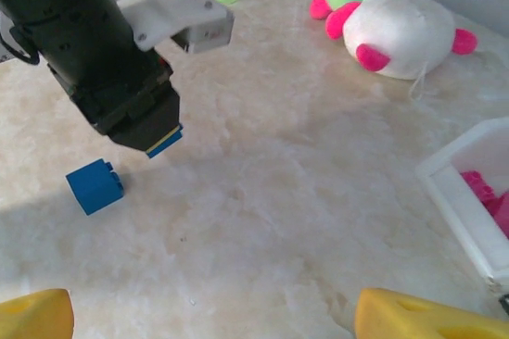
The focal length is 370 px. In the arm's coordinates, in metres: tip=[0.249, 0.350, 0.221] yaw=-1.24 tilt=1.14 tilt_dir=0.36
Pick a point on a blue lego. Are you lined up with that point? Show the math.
Blue lego: at (95, 184)
Going straight down, the gripper lands: below the image
Offset right in the image ≈ -0.117 m
Offset up in the image ≈ 0.171 m
Image right, in the arm's axes = (cos(yaw), sin(yaw)) = (cos(-1.24), sin(-1.24)) = (0.325, -0.946)
Image up, in the arm's axes = (-sin(yaw), cos(yaw)) = (0.946, 0.325)
Move = offset right * image right + offset up * image up = -0.117 * (0.325, -0.946) + 0.171 * (0.946, 0.325) = (0.124, 0.166) m
New position = tip + move = (0.249, 0.350) + (0.124, 0.166) = (0.373, 0.516) m
Length of the move = sqrt(0.124^2 + 0.166^2) = 0.207 m
Lined up (within 0.02 m)? 0.207 >= 0.02, so no
